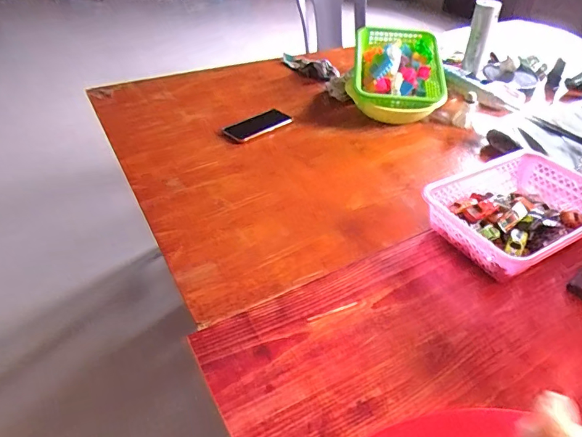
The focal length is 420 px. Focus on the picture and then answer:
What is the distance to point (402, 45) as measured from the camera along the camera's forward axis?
1169 millimetres

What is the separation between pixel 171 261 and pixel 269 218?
18.6cm

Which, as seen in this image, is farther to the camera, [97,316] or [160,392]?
[97,316]

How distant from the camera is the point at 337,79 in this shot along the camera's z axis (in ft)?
3.864

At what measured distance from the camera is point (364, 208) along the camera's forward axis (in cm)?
78.2

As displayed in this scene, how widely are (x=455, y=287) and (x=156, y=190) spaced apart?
57.2cm

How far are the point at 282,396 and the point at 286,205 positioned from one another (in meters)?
0.378

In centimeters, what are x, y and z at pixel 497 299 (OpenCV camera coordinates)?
(30.8, 12.0, 61.1)

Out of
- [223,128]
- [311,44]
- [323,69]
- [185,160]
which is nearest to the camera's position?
[185,160]

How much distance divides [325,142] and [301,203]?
9.41 inches

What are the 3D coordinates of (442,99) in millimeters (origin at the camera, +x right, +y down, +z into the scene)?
(367, -289, 1000)

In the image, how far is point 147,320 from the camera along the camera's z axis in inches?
49.31

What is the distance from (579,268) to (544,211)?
0.132 m

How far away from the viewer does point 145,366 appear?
1171mm

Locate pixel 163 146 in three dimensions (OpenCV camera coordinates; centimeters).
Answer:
(-28.0, -15.9, 96.7)

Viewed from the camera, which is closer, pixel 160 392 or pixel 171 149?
pixel 171 149

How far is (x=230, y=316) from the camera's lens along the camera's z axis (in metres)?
0.604

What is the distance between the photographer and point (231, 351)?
1.839ft

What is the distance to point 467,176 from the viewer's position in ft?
2.447

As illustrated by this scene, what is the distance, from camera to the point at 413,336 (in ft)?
1.872

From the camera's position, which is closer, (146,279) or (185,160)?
(185,160)

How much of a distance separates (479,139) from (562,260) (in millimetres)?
461

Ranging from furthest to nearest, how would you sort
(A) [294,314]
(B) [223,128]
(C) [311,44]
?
(C) [311,44] → (B) [223,128] → (A) [294,314]
